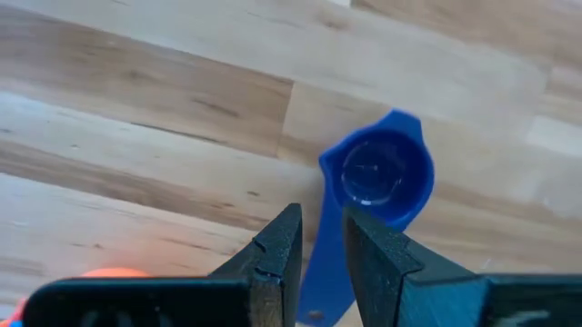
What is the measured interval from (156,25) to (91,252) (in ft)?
0.441

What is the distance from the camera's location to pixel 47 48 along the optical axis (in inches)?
6.03

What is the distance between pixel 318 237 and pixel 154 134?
4.16 inches

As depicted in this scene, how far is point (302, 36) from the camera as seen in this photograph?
15.7 cm

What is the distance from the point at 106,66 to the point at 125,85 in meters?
0.014

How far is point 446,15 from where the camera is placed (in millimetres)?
158

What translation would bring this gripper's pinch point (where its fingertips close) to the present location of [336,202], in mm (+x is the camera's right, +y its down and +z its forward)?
(10, 0, 40)

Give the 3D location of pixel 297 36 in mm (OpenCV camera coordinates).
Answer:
(1, -68, 157)

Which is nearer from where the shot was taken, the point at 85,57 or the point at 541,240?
the point at 85,57

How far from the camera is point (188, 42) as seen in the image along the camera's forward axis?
6.11 inches

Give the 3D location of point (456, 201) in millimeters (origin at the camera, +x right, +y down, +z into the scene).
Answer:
(95, 22, 174)

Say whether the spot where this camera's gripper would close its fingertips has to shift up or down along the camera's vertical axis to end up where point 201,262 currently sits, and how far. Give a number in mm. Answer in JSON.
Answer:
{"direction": "down", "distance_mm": 40}

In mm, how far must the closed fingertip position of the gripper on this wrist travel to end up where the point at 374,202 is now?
61

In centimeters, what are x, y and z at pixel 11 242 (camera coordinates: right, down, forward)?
(-16.4, 4.5, 16.8)

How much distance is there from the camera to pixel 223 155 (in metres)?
0.165

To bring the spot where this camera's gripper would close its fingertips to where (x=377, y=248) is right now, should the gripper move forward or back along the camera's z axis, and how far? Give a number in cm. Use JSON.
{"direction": "back", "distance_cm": 3.8}

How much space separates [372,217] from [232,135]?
0.324 ft

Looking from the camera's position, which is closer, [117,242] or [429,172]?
[429,172]

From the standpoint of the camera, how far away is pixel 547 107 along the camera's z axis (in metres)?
0.168

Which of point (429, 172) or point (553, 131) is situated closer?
point (429, 172)

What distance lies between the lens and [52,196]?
165 mm

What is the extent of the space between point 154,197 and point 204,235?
3.6 cm

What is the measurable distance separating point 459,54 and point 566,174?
0.099 metres

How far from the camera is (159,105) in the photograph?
160mm

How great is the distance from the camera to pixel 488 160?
6.73 inches
